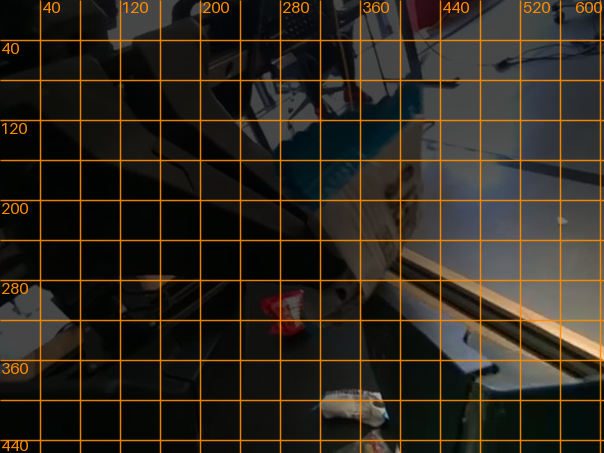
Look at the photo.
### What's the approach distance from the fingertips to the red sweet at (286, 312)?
Approximately 376 millimetres.

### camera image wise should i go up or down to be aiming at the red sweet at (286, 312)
Down.

